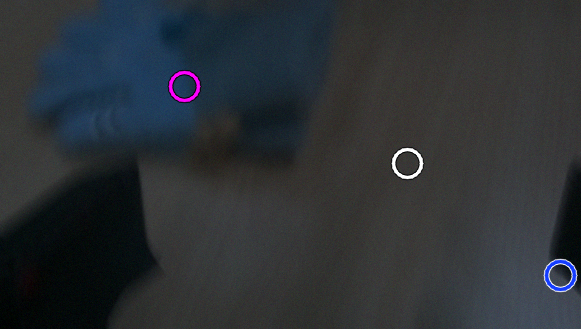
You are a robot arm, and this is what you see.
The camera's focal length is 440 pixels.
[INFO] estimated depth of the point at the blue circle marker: 5.4 inches
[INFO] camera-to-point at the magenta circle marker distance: 6.9 inches
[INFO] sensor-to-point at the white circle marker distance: 6.6 inches
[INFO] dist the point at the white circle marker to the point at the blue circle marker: 2.5 inches
